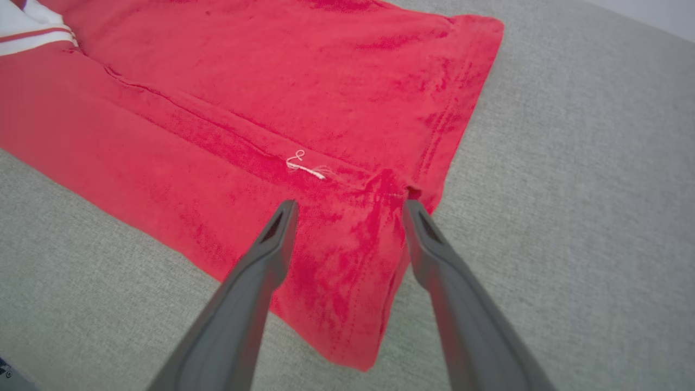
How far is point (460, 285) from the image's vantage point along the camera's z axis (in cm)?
7.3

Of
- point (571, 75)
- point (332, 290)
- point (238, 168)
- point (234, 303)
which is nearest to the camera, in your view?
point (234, 303)

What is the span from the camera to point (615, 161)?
0.575 feet

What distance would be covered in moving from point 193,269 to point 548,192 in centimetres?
21.9

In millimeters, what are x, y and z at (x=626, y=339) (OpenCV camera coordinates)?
(155, 81, 138)

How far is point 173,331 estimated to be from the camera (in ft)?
0.470

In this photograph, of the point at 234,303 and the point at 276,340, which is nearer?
the point at 234,303

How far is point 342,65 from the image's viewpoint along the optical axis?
0.629 feet

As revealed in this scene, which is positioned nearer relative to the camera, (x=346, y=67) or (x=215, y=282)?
(x=215, y=282)

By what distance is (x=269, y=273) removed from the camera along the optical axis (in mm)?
81

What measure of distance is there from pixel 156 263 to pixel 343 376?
0.401 ft

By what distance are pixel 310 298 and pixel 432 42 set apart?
197 mm

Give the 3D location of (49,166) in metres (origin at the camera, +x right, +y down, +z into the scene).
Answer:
(-0.199, -0.017, 0.171)

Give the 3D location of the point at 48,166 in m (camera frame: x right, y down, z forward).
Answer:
(-0.200, -0.017, 0.171)

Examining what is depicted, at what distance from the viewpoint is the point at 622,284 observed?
0.147 metres

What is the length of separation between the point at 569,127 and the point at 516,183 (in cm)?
6.7

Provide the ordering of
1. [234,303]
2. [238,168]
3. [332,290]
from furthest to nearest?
[238,168] → [332,290] → [234,303]

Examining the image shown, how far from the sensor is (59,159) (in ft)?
0.562

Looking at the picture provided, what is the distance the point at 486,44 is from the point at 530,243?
0.467 ft

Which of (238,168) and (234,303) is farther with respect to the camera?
(238,168)

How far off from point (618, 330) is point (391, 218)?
14.0 centimetres

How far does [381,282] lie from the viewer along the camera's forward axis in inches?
5.42

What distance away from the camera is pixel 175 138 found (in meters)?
0.170
